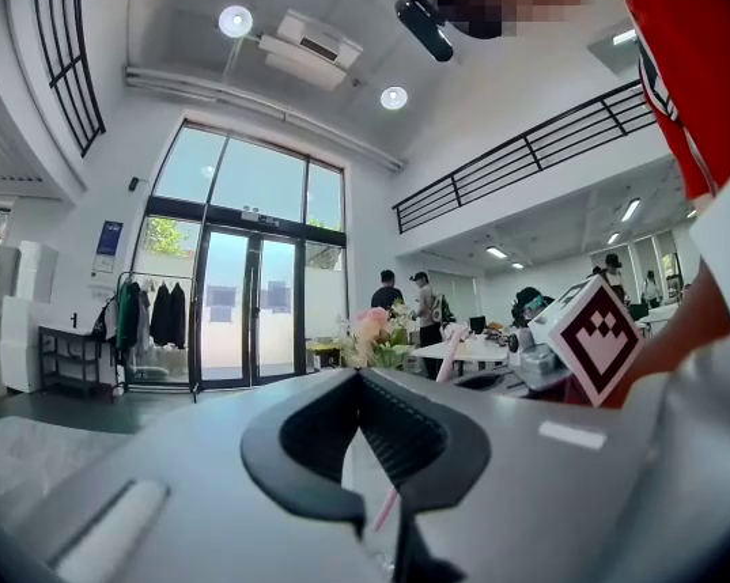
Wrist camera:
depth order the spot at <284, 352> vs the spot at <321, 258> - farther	The spot at <321, 258>.
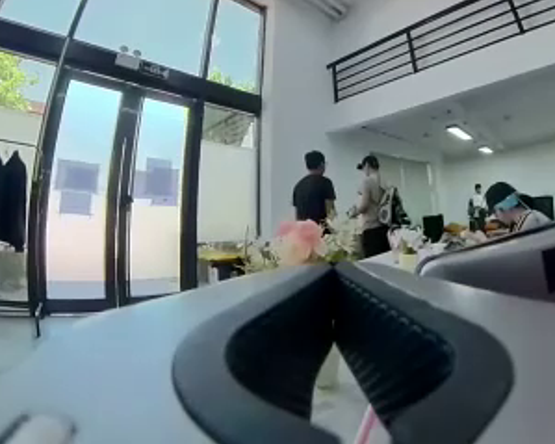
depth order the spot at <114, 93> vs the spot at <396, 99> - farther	The spot at <396, 99>.
